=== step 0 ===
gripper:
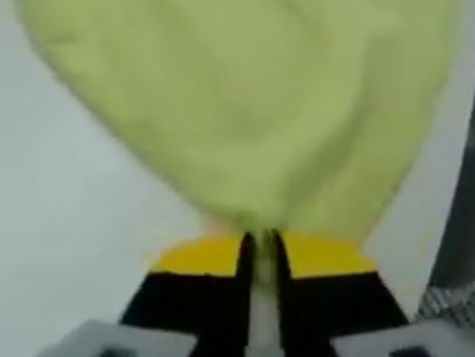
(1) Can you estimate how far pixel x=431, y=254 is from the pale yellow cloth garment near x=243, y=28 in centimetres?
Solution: 14.2 cm
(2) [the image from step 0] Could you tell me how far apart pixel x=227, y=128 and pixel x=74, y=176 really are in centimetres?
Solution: 6.3 cm
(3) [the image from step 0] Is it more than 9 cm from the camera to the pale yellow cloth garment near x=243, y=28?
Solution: Yep
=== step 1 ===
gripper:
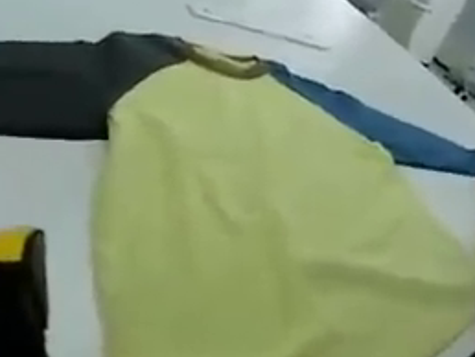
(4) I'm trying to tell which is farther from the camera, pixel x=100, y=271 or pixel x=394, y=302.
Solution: Pixel x=394, y=302
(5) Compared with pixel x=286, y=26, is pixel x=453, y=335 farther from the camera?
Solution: Nope
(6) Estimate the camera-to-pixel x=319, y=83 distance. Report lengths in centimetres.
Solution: 55.7 cm
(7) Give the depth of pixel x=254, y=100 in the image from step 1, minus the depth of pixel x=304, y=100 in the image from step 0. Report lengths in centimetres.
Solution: 27.1 cm
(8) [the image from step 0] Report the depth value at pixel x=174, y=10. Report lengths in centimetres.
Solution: 17.4 cm
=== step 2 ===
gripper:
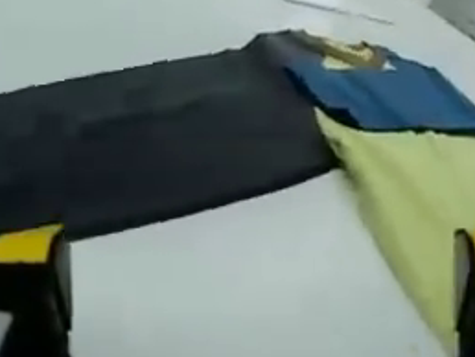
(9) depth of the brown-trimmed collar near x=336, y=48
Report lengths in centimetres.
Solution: 42.7 cm
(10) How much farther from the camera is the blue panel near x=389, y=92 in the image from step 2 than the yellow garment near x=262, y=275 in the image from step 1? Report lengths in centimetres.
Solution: 12.7 cm
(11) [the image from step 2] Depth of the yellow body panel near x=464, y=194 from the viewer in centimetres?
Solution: 31.1 cm
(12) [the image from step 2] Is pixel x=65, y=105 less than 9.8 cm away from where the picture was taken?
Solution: Nope
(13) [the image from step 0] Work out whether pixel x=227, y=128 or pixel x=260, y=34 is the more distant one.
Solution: Pixel x=260, y=34
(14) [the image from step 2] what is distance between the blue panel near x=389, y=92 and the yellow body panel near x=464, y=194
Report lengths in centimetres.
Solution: 15.0 cm
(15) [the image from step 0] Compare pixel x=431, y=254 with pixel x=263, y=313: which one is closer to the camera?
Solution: Pixel x=263, y=313
